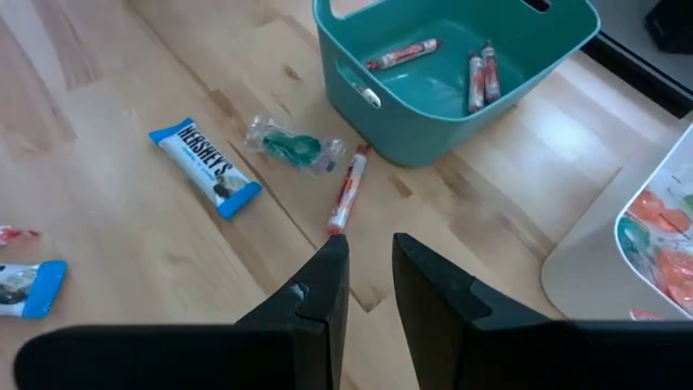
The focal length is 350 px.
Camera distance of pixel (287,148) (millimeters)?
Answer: 273 millimeters
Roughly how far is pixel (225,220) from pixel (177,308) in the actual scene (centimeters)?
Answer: 6.3 centimeters
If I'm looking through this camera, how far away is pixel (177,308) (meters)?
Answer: 0.217 meters
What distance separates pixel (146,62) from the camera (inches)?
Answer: 12.1 inches
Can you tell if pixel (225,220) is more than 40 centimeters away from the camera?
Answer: no
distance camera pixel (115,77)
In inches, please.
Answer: 11.6 inches
